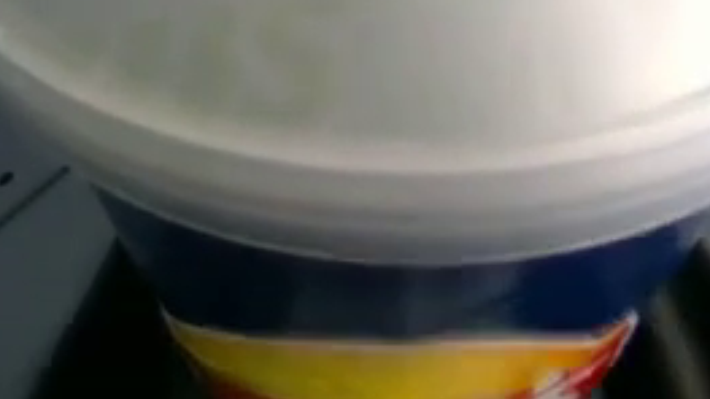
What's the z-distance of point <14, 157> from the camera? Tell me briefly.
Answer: Estimated at 27.4 cm.
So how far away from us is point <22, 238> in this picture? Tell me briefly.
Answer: Its depth is about 27.9 cm.
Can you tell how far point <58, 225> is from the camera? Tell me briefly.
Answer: About 28.2 cm.
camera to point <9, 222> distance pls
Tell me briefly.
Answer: Roughly 28.2 cm from the viewpoint.
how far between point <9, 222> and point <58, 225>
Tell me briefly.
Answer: Straight line: 1.6 cm.
